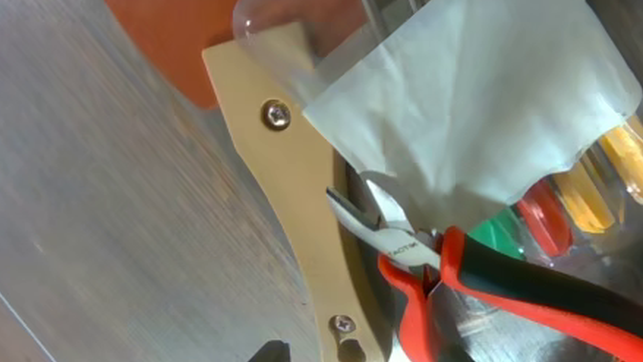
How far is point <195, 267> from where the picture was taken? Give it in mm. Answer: 204 millimetres
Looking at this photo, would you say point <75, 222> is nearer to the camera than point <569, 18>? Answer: nope
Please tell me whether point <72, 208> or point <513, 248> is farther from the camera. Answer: point <72, 208>
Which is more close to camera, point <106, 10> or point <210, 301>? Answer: point <106, 10>
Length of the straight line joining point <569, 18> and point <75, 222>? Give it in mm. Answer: 206 millimetres
